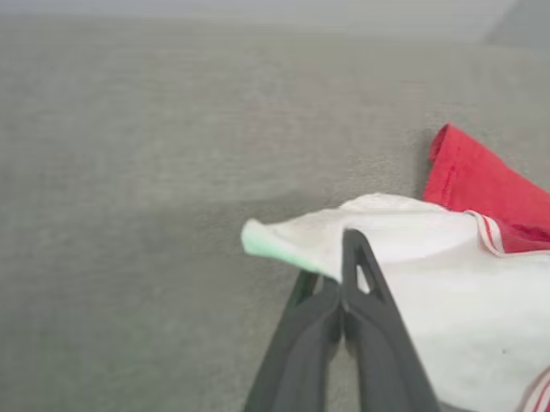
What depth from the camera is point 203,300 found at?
0.22 metres

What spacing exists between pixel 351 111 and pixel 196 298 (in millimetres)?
176

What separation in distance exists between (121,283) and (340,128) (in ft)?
0.57

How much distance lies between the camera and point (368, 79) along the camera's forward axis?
12.73 inches

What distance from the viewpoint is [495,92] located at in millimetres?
361

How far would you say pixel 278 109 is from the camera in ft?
0.94

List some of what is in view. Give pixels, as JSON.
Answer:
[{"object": "white sleeve", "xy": [468, 300]}]

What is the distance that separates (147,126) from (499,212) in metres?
0.25

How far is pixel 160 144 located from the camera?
0.25 metres

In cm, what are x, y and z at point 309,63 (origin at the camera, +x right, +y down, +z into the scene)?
(2.7, -11.7, 31.8)

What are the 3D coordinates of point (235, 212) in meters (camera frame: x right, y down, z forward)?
(-0.022, 0.003, 0.240)

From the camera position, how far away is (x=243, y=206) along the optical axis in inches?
9.58

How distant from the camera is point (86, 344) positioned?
0.656 ft

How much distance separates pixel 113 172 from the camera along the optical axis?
23.9 centimetres

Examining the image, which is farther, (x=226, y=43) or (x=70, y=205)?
(x=226, y=43)

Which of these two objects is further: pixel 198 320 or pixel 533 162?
pixel 533 162

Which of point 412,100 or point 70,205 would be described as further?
point 412,100
